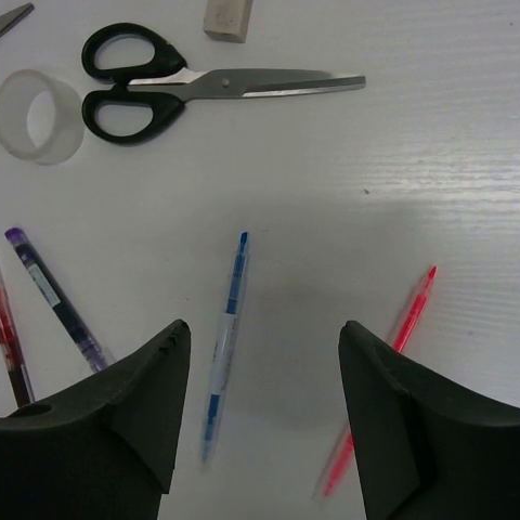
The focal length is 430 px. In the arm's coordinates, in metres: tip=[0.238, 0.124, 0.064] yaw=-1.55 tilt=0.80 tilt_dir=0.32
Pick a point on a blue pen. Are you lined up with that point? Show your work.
Blue pen: at (229, 319)
Spot straight below the gripper: (311, 294)
Offset right in the image ≈ -0.045 m
Offset up in the image ≈ -0.014 m
Image right, in the arm's axes = (cos(yaw), sin(yaw)) = (cos(-1.55), sin(-1.55)) = (0.021, -1.000)
Image up, in the arm's axes = (-sin(yaw), cos(yaw)) = (1.000, 0.021)
Move = offset right × image right + offset up × image up = -0.045 × (0.021, -1.000) + (-0.014) × (1.000, 0.021) = (-0.015, 0.045) m
Target = tip + move = (0.238, 0.124) + (-0.015, 0.045) = (0.223, 0.169) m
Length of the move = √((-0.015)² + 0.045²) = 0.047 m
Lined up (within 0.02 m)? 0.047 ≥ 0.02, so no
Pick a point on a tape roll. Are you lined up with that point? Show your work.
Tape roll: at (15, 98)
Spot straight below the gripper: (311, 294)
Offset right in the image ≈ -0.175 m
Offset up in the image ≈ 0.115 m
Image right, in the arm's axes = (cos(yaw), sin(yaw)) = (cos(-1.55), sin(-1.55)) = (0.021, -1.000)
Image up, in the arm's axes = (-sin(yaw), cos(yaw)) = (1.000, 0.021)
Move = offset right × image right + offset up × image up = -0.175 × (0.021, -1.000) + 0.115 × (1.000, 0.021) = (0.111, 0.177) m
Target = tip + move = (0.238, 0.124) + (0.111, 0.177) = (0.349, 0.301) m
Length of the move = √(0.111² + 0.177²) = 0.209 m
Lined up (within 0.02 m)? 0.209 ≥ 0.02, so no
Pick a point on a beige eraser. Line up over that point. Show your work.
Beige eraser: at (226, 18)
Spot straight below the gripper: (311, 294)
Offset right in the image ≈ -0.039 m
Offset up in the image ≈ 0.140 m
Image right, in the arm's axes = (cos(yaw), sin(yaw)) = (cos(-1.55), sin(-1.55)) = (0.021, -1.000)
Image up, in the arm's axes = (-sin(yaw), cos(yaw)) = (1.000, 0.021)
Move = offset right × image right + offset up × image up = -0.039 × (0.021, -1.000) + 0.140 × (1.000, 0.021) = (0.139, 0.042) m
Target = tip + move = (0.238, 0.124) + (0.139, 0.042) = (0.377, 0.166) m
Length of the move = √(0.139² + 0.042²) = 0.145 m
Lined up to begin with (within 0.02 m)? 0.145 ≥ 0.02, so no
